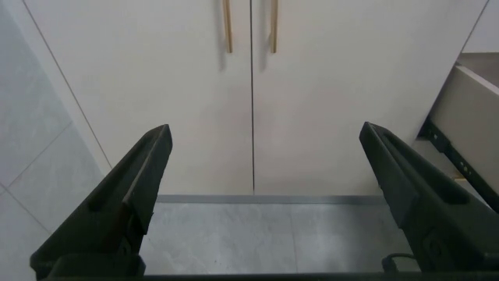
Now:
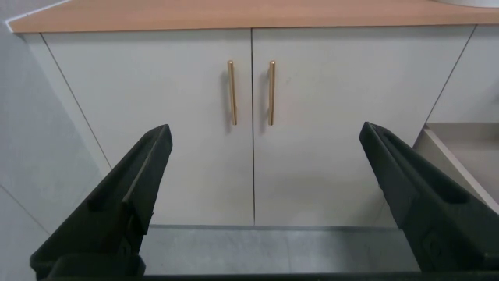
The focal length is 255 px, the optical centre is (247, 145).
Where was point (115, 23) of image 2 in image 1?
out of view
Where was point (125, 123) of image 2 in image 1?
[99, 57]
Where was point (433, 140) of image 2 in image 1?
[468, 74]
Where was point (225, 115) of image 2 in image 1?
[219, 43]
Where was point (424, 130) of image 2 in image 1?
[456, 68]
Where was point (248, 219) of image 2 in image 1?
[246, 189]
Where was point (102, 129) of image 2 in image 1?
[73, 66]
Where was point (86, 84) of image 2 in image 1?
[48, 0]
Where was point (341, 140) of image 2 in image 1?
[357, 78]
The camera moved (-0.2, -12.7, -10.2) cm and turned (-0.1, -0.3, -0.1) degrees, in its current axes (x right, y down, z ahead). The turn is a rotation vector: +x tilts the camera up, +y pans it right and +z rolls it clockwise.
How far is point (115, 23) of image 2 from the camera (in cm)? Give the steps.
Match in image 1: out of view, so can't triangulate
Depth by eye ≈ 45.8 cm
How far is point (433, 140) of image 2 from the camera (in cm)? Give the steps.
Match in image 1: (468, 74)
Lens distortion: too large to triangulate
Depth by eye ≈ 58.4 cm
